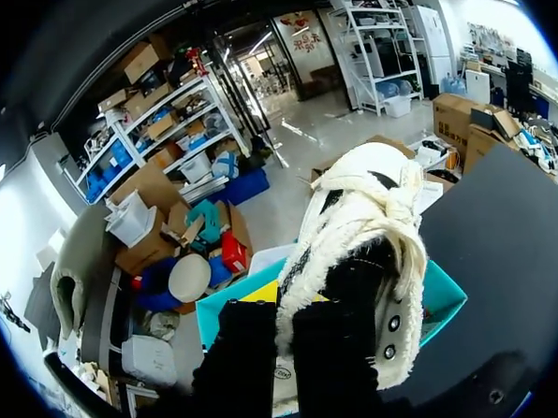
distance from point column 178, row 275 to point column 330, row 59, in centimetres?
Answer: 387.3 centimetres
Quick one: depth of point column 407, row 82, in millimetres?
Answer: 2230 millimetres
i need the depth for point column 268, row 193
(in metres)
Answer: 2.111 metres
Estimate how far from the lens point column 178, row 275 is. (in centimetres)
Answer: 111.0 centimetres
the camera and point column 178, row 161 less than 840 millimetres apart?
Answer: No
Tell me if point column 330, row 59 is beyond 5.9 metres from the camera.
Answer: No
